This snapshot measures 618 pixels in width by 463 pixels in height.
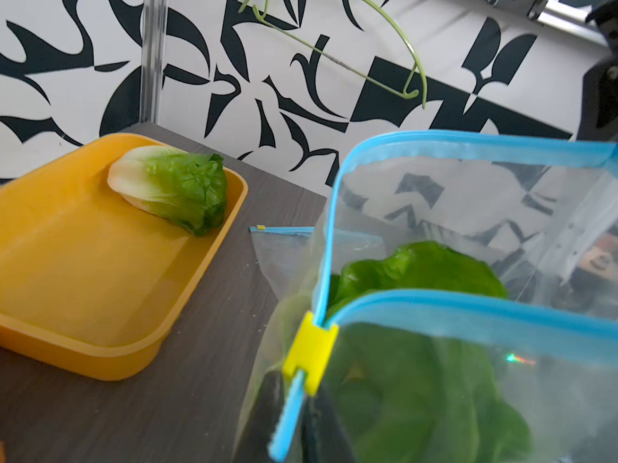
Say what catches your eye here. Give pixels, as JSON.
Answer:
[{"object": "yellow slider", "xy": [309, 344]}]

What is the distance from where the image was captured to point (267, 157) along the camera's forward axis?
30.74 inches

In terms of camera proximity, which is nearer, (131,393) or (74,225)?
(131,393)

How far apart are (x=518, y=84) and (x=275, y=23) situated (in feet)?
1.61

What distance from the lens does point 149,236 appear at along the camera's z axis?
0.45m

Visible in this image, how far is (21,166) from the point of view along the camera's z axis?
0.46 metres

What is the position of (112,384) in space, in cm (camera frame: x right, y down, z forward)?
(-18.9, 13.7, 30.2)

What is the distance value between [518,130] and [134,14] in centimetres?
81.3

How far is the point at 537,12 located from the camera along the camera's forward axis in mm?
538

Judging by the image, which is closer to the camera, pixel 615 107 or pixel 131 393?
pixel 615 107

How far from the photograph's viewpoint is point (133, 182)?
1.400ft

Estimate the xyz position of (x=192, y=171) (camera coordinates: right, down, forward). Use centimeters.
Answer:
(-16.1, -7.8, 42.2)

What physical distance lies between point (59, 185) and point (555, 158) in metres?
0.52

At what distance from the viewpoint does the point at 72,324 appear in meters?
0.32

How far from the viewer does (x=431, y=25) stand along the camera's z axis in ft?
1.94

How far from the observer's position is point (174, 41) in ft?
2.19

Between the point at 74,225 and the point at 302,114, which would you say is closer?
the point at 74,225

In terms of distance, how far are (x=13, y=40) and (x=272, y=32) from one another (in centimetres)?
43.3
